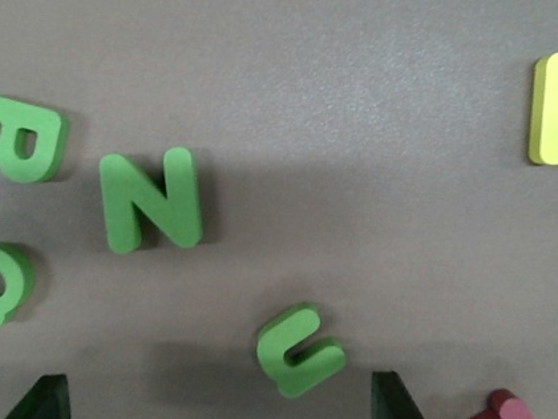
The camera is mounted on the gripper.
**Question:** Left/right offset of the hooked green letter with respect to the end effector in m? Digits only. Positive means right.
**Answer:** +0.017

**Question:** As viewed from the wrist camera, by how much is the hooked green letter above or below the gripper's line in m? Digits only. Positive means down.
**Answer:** -0.009

